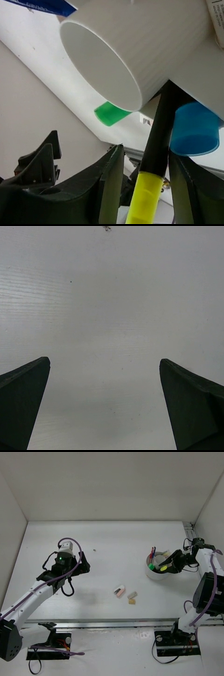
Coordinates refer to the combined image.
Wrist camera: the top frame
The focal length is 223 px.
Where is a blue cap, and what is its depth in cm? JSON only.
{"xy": [194, 129], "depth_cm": 12.1}
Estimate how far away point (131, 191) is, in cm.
70.5
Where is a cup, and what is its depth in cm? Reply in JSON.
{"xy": [115, 46], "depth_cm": 9.7}
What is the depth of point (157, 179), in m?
0.128
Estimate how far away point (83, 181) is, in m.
0.084
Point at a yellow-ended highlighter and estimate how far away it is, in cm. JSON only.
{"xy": [150, 193], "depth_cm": 12.6}
